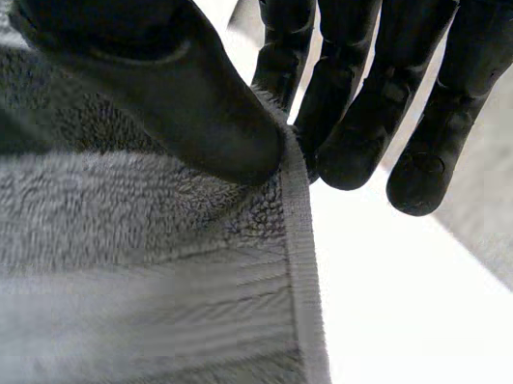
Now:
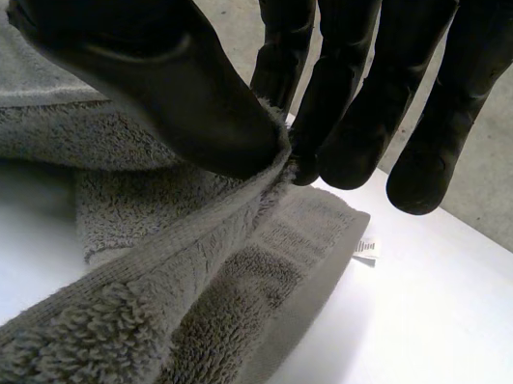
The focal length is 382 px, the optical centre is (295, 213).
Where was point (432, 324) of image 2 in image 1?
out of view
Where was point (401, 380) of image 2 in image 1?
out of view
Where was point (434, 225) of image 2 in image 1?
out of view
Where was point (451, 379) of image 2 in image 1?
out of view
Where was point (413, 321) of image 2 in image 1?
out of view
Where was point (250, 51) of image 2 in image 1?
hidden
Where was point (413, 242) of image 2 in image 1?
out of view
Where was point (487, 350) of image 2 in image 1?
out of view
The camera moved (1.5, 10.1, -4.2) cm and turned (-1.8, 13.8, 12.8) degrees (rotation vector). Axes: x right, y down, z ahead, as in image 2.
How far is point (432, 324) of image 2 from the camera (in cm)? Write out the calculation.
Same point in image 1: out of view, so can't triangulate
Depth ≈ 35.3 cm
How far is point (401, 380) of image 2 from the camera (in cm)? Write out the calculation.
Same point in image 1: out of view, so can't triangulate
Depth ≈ 28.1 cm
